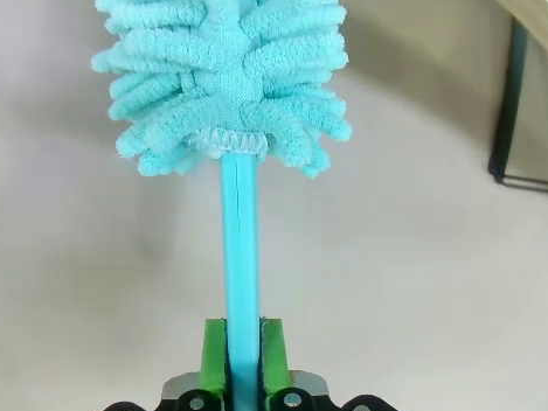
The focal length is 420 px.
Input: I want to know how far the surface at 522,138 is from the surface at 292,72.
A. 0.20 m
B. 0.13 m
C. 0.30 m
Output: C. 0.30 m
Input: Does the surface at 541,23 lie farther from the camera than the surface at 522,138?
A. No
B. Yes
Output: A. No
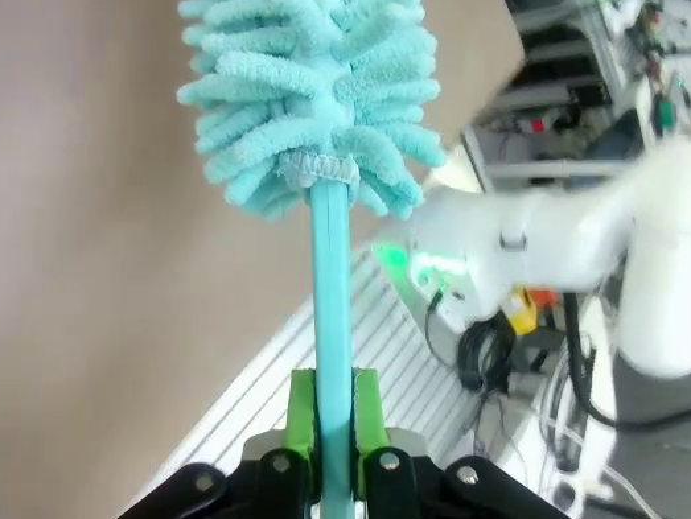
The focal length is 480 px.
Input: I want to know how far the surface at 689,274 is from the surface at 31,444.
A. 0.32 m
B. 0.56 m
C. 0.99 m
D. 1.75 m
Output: B. 0.56 m
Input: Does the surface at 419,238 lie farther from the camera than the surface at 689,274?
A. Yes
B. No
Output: A. Yes
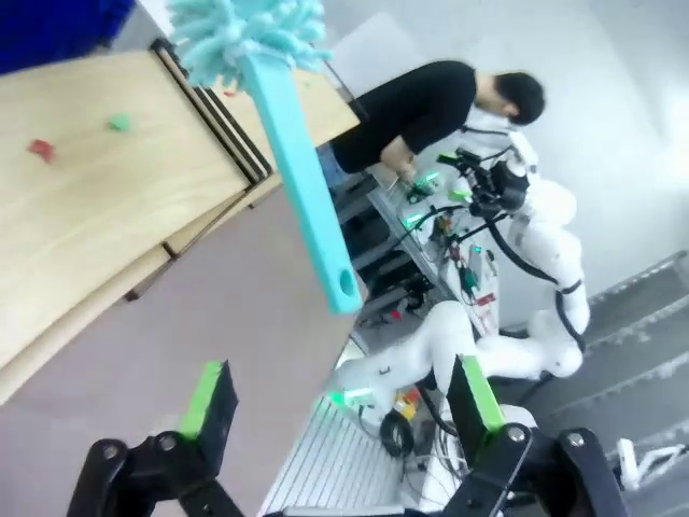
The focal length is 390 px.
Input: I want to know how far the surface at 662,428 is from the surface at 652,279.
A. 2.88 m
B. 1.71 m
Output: B. 1.71 m
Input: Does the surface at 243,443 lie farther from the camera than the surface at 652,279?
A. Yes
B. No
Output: B. No
